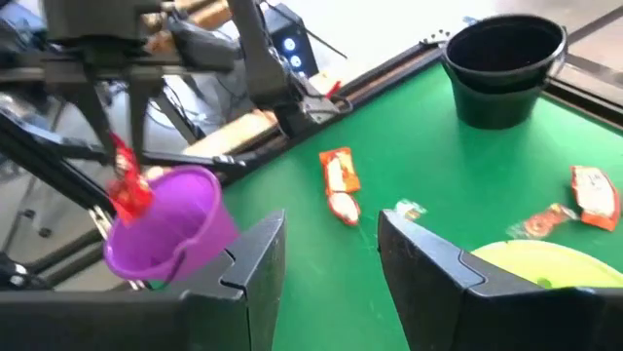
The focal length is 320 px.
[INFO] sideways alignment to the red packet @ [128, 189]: 15.1 cm to the left
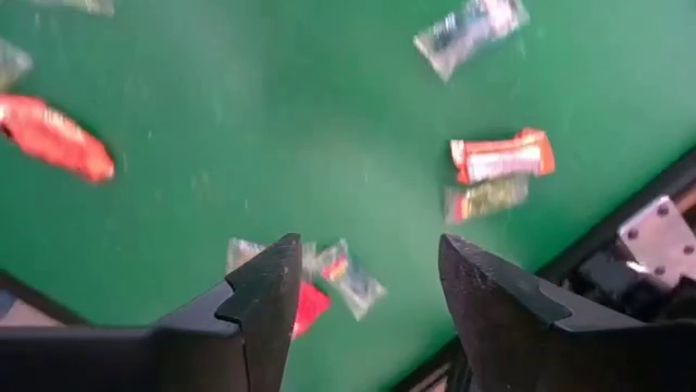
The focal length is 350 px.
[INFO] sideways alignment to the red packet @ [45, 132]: 22.2 cm to the left
